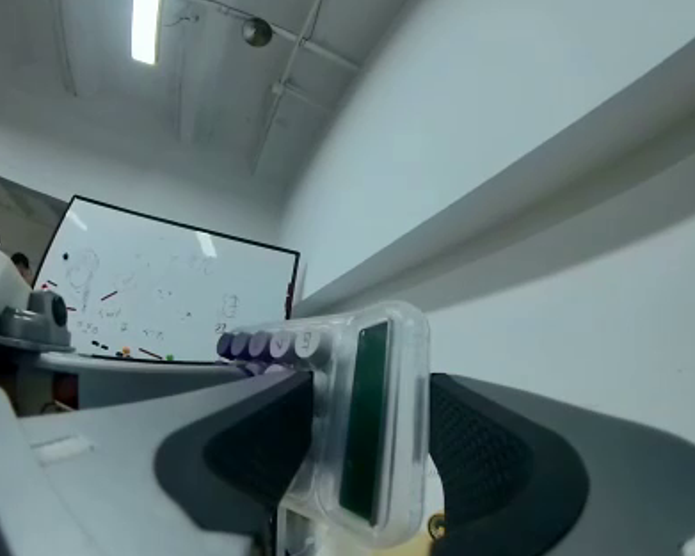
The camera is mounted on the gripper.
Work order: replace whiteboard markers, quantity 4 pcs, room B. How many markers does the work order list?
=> The work order lists 4 pcs.
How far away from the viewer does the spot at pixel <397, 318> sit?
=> Seen from the camera, the spot at pixel <397, 318> lies at a depth of 10 cm.
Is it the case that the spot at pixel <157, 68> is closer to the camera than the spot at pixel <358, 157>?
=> No.
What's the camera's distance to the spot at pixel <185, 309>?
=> From the viewpoint of this photo, the spot at pixel <185, 309> is 103 cm away.
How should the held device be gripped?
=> Gently by its sides, avoiding the keys.
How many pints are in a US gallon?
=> There are 8 pints in a US gallon.
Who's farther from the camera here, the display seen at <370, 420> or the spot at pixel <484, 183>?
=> Of the display seen at <370, 420> and the spot at pixel <484, 183>, the more remote from the camera is the spot at pixel <484, 183>.
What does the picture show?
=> A gripper with two dark fingers holds a clear-cased device with a dark green screen and round keys, in a white room with a whiteboard.
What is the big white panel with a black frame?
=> It is a whiteboard with writing and markers on it.
